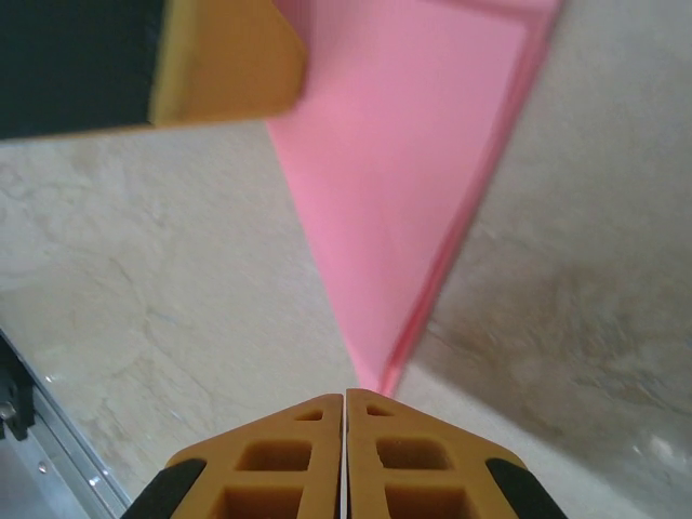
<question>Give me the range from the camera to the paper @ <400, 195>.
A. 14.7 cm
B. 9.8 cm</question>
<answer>B. 9.8 cm</answer>
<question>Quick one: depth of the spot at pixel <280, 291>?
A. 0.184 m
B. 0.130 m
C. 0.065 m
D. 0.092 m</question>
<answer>B. 0.130 m</answer>
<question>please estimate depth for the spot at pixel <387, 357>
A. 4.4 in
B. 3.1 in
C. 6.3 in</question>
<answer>A. 4.4 in</answer>
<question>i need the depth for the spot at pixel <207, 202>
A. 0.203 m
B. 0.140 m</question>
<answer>B. 0.140 m</answer>
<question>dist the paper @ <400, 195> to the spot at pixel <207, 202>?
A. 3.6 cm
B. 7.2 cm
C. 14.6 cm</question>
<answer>B. 7.2 cm</answer>
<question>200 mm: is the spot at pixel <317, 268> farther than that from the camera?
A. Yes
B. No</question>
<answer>B. No</answer>
